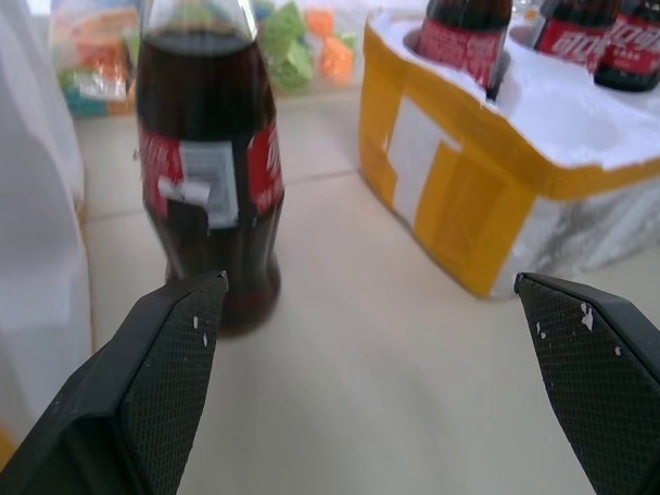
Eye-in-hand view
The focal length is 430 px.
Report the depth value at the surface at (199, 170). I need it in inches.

~6 inches

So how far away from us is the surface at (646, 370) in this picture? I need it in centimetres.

~6 centimetres

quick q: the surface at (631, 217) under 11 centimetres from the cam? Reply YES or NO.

NO

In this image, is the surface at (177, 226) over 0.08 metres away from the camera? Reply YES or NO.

YES

